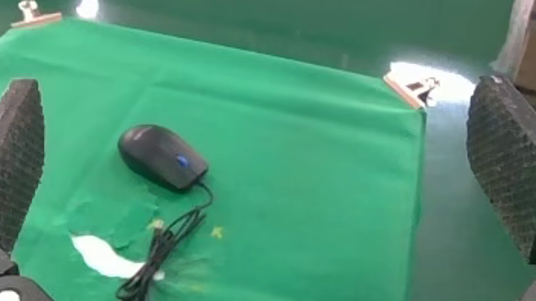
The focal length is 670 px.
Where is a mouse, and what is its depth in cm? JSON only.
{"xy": [163, 157], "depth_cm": 70.0}
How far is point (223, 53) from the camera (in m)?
0.911
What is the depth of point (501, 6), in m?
2.557
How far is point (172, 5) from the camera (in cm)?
240.4
